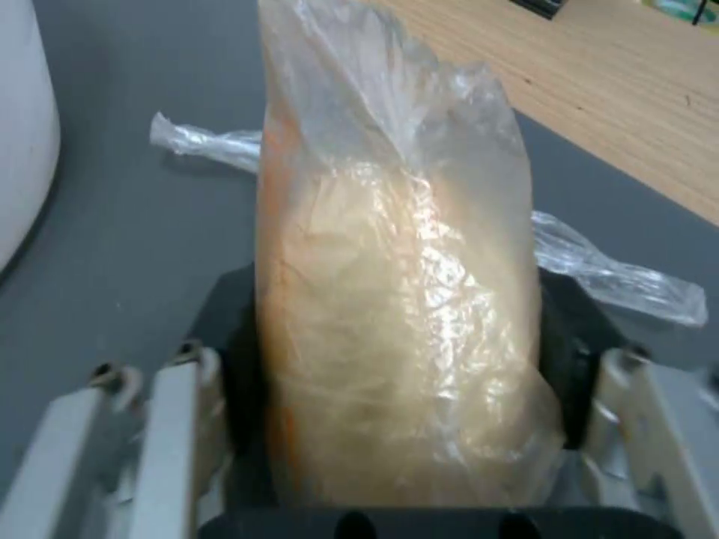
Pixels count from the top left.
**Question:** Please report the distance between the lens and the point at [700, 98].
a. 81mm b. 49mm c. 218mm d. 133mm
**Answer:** c

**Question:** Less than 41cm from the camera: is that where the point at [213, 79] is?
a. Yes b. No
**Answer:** a

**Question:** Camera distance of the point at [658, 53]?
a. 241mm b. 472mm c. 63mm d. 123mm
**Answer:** a

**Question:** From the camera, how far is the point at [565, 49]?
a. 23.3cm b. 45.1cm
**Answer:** a

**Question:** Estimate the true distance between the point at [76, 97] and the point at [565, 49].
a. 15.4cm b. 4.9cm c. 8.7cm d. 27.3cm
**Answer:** d

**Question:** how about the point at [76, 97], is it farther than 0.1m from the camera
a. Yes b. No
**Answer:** a

